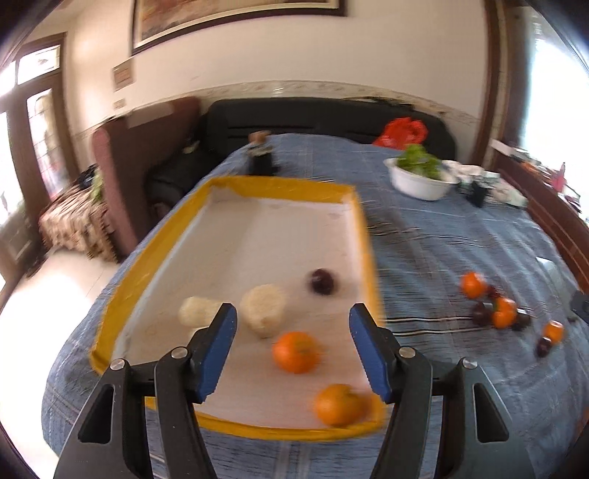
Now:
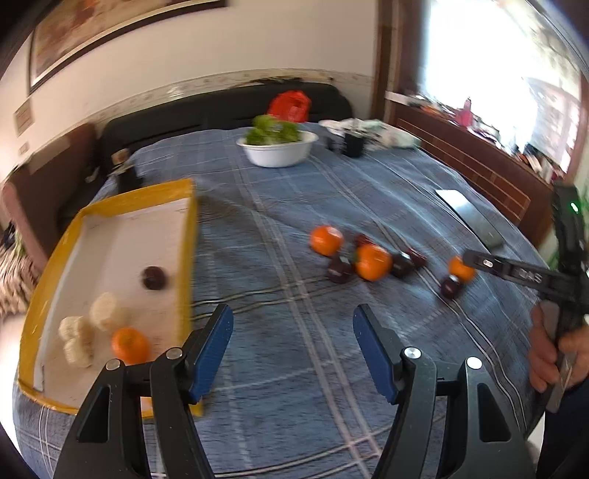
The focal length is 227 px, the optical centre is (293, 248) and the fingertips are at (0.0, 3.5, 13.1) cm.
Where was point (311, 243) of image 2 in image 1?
[461, 284]
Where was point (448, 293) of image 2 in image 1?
[542, 351]
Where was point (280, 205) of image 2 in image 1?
[432, 239]
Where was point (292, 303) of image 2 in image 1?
[448, 336]
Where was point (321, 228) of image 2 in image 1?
[470, 273]
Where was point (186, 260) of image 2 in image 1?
[368, 273]
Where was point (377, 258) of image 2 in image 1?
[509, 310]
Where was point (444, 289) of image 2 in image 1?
[540, 348]
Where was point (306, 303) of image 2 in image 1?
[458, 338]
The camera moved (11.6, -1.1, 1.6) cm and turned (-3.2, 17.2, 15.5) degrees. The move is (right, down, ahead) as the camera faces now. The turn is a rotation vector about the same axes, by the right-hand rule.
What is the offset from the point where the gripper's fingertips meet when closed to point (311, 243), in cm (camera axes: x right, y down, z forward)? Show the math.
Match in image 1: (461, 284)
Lens distortion: too large to triangulate
Depth ≈ 24.9 cm
Right of the camera = (x − centre x) × depth ÷ focal length = (311 − 293) × 24.9 ÷ 227 = 2.0 cm
Down from the camera = (y − centre y) × depth ÷ focal length = (243 − 248) × 24.9 ÷ 227 = -0.5 cm
From the fingertips = (right, down, depth) − fingertips = (2.0, -0.5, 24.9) − (0.0, 3.5, 13.1) = (2.0, -4.0, 11.8) cm
If I closed now, would that point be between the fingertips? no
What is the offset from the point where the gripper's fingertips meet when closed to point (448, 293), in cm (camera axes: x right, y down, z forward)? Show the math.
Match in image 1: (542, 351)
Lens distortion: too large to triangulate
Depth ≈ 19.7 cm
Right of the camera ≈ 16.6 cm
Down from the camera ≈ 4.8 cm
From the fingertips = (right, down, depth) − fingertips = (16.6, 4.8, 19.7) − (0.0, 3.5, 13.1) = (16.6, 1.3, 6.6) cm
If I closed now, would that point be between the fingertips? no
